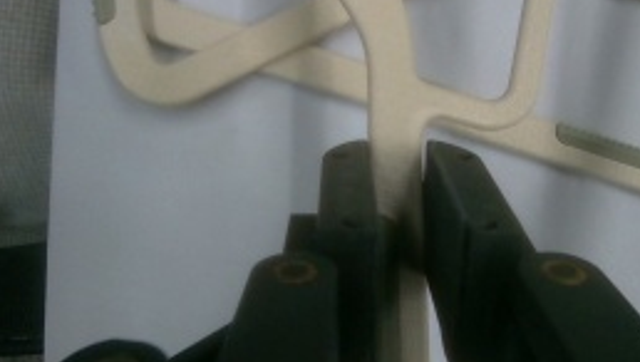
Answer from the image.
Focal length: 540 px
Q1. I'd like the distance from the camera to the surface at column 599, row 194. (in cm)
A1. 16.3

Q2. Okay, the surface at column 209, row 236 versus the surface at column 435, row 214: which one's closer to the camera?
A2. surface at column 435, row 214

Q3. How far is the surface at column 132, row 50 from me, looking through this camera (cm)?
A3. 15.7

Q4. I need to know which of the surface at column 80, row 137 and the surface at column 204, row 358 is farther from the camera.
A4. surface at column 80, row 137

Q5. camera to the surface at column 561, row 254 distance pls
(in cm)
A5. 7.3

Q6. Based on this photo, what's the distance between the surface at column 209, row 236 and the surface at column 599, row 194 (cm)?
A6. 12.0

